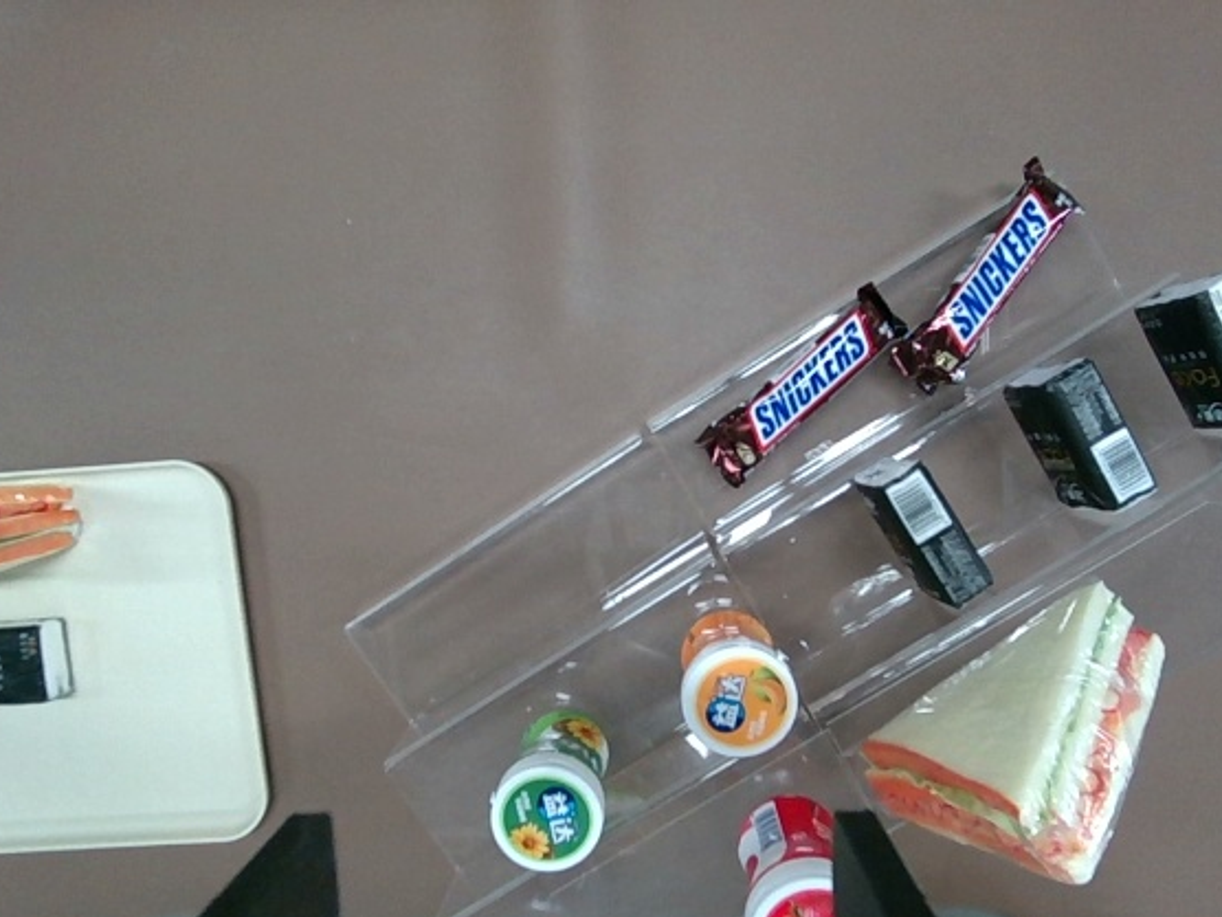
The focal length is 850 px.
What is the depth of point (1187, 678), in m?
0.558
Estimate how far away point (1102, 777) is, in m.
0.331
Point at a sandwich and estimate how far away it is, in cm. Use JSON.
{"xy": [1009, 759], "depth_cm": 33.1}
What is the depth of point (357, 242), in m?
0.548
